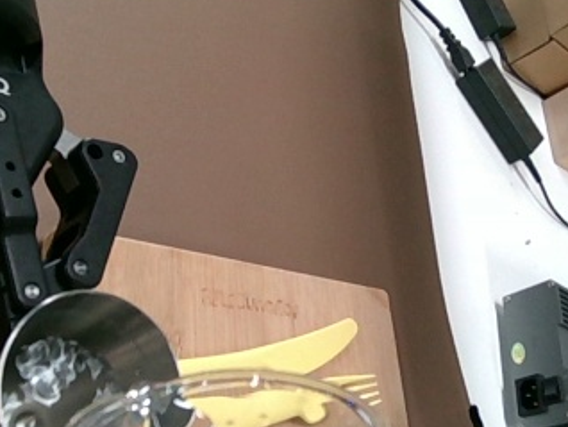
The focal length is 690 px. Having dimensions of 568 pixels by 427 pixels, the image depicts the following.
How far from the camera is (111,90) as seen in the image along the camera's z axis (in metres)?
0.423

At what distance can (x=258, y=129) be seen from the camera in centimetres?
49.3

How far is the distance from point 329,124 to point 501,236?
223mm

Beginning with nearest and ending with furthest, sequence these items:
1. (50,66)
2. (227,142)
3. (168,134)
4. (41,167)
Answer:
1. (41,167)
2. (50,66)
3. (168,134)
4. (227,142)

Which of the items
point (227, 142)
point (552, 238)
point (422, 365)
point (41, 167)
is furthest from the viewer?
point (552, 238)

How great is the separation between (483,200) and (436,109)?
0.100 meters

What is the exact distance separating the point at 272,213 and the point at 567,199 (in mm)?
453

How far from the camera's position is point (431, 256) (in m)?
0.565

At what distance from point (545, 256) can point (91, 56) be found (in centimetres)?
49.2

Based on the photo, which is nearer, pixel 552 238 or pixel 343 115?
pixel 343 115

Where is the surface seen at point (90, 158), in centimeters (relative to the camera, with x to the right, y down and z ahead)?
(-6.1, -1.8, 22.0)

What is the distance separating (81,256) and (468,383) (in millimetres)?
410

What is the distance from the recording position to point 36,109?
209 millimetres

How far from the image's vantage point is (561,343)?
1.772 feet

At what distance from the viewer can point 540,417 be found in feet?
1.744

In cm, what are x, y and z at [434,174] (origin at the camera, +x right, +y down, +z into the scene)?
(13.7, -3.6, 62.5)

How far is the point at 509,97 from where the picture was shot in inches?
28.43

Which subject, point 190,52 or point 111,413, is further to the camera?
point 190,52

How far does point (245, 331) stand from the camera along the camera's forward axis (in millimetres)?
393

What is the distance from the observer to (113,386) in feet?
0.614

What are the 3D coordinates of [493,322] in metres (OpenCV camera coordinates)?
(0.181, 0.094, 0.593)

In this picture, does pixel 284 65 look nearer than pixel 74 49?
No

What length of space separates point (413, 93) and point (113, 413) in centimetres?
56.4
